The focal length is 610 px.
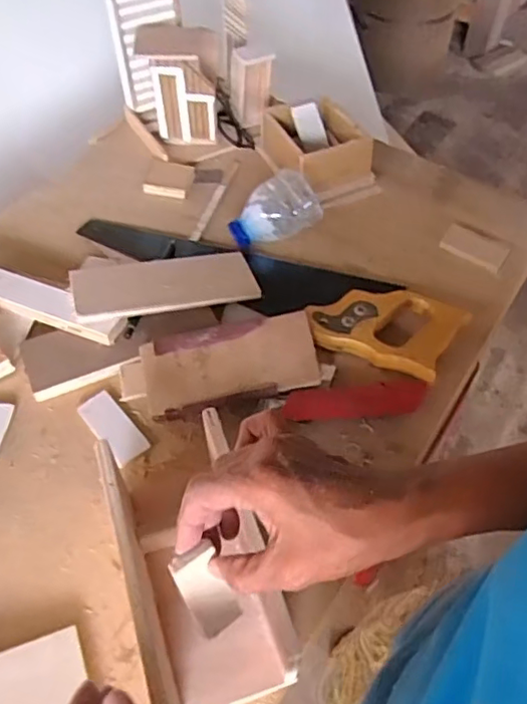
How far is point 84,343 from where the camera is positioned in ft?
1.843

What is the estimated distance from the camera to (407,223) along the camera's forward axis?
663 mm

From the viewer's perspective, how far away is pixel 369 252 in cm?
65.1

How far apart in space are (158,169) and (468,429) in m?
0.919

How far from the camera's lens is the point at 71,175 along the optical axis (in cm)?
73.4

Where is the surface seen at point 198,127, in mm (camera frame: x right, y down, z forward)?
(-78, -268, 747)

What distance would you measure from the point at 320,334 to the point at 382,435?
0.361ft

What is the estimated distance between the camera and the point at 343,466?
1.029 ft

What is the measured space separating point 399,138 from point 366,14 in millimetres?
483

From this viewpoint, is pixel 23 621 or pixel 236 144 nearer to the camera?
pixel 23 621

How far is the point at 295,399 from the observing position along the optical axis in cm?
52.0

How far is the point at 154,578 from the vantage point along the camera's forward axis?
0.440 meters

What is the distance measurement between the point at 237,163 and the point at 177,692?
567mm

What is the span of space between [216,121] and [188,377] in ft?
1.192

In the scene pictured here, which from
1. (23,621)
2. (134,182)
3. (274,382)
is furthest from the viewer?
(134,182)

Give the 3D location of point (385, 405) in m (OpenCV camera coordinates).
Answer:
(0.106, 0.047, 0.530)

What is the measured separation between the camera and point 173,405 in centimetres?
52.7

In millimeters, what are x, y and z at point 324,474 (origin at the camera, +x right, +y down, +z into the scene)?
(30, 60, 298)

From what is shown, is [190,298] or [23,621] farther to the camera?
[190,298]

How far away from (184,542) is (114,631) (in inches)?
6.19

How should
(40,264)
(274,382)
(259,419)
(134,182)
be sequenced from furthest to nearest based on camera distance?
(134,182)
(40,264)
(274,382)
(259,419)

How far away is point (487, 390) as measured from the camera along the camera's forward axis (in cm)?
142.8
